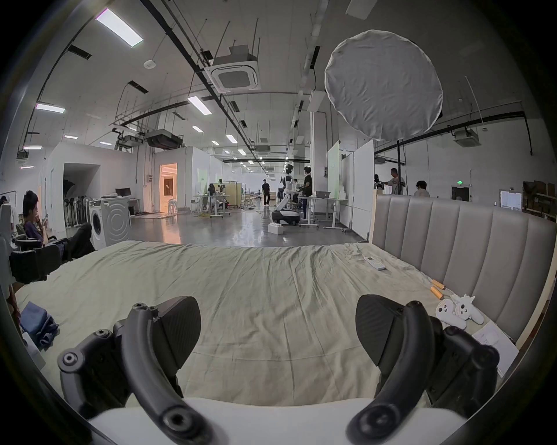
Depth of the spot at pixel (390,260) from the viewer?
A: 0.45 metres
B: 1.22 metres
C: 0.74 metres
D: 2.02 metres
C
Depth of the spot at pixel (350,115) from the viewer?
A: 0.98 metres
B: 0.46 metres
A
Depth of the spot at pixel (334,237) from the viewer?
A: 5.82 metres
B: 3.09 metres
B
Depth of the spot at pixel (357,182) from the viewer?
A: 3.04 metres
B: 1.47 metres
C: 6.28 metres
A
